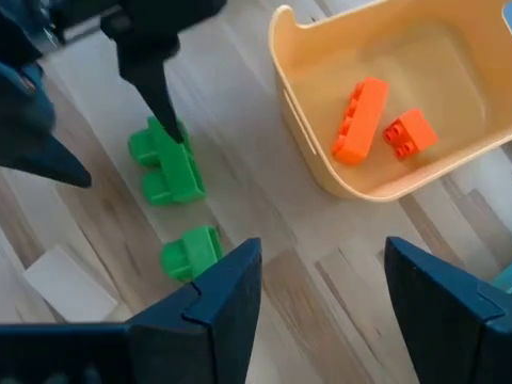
In the wrist camera view, aligning the jaws with the long red-orange block at column 367, row 97 takes a move of 4.8 cm right and 3.0 cm up.
The green block at column 173, row 182 sits 16.6 cm from the gripper's fingertips.
The up/down move of the end effector in its own frame that lines it up with the orange bin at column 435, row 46 is 7.1 cm up.
To line up with the orange bin, the gripper must shift right.
